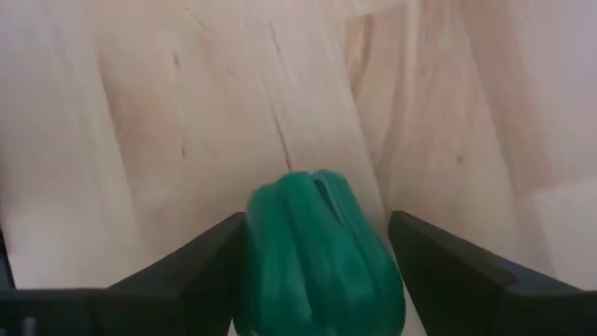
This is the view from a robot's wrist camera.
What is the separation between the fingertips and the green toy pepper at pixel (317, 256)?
3.1 centimeters away.
